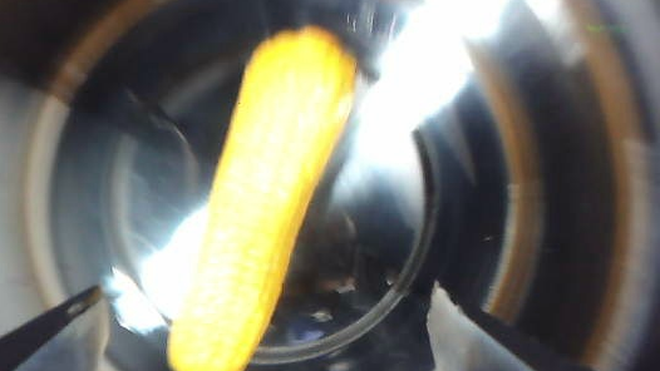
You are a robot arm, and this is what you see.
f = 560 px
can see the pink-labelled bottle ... no
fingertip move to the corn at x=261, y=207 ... 0.1 inches left / 0.1 inches up / 2.1 inches forward
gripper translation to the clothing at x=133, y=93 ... no clothing visible
